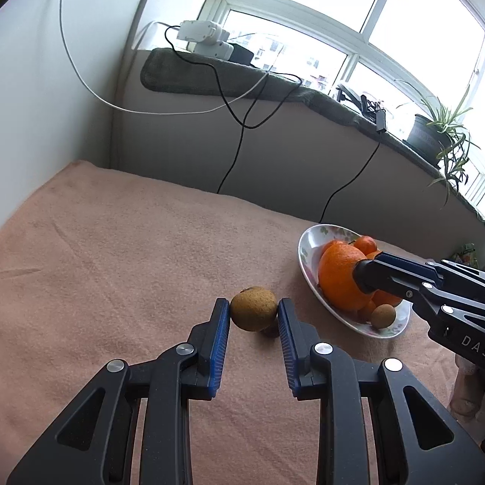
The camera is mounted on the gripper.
need width of the small round brown fruit at pixel (253, 308)
Approximately 0.9 inches.
Which is closest to the camera between the peach-coloured towel and the potted plant?
Pretty sure it's the peach-coloured towel.
How far is it from the small round brown fruit at pixel (253, 308) over to the potted plant at pixel (431, 133)?
Best guess: 26.7 inches.
